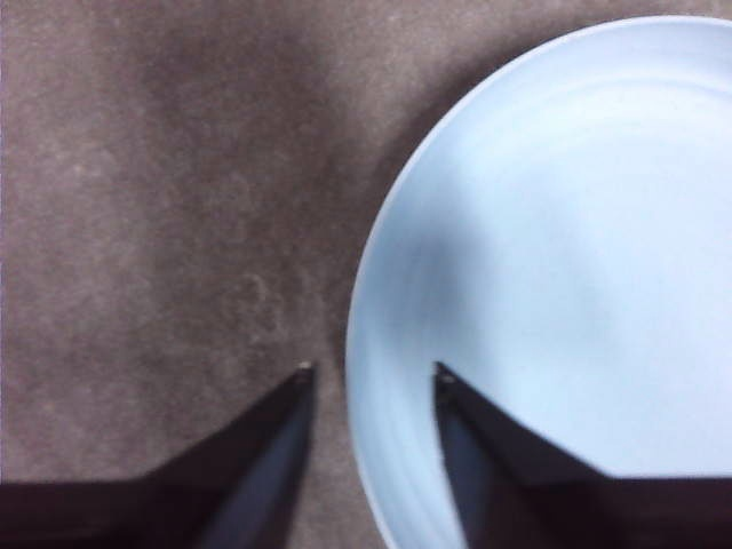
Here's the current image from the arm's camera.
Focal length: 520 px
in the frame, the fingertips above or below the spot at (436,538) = above
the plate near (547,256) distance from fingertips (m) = 0.077
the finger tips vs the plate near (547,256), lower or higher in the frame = lower
